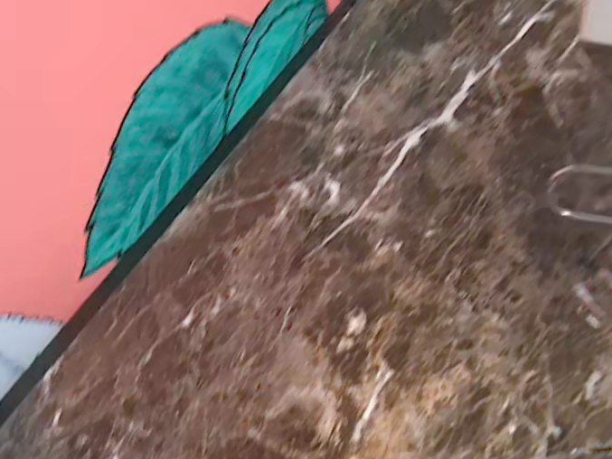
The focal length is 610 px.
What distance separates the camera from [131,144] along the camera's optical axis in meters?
0.469

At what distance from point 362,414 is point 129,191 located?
25.5 centimetres

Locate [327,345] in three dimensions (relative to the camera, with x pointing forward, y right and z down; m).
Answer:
(0.352, 0.013, 0.064)

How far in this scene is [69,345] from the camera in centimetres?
40.9

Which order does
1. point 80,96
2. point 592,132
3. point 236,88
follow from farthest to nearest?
point 236,88 > point 80,96 > point 592,132

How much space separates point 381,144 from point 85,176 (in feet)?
0.690

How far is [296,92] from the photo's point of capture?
0.514 metres

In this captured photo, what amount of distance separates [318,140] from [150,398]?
215 millimetres

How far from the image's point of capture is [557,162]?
0.391m

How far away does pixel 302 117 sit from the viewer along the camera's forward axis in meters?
0.492

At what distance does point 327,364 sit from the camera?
344 millimetres

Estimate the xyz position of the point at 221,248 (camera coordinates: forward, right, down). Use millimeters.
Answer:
(425, -57, 13)

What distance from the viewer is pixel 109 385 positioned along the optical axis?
0.377 metres

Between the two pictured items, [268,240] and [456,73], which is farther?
[456,73]

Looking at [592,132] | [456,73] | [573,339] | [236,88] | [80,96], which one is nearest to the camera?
[573,339]

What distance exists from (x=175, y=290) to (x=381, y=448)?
0.178 m

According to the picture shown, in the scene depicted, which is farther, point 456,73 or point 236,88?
point 236,88

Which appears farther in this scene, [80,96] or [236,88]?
[236,88]

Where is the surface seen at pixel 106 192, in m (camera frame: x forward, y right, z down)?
(0.459, -0.144, -0.024)

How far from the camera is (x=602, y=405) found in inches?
11.24

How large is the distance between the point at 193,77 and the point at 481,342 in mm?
306

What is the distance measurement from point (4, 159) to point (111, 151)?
0.077m

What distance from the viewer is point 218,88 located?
525mm
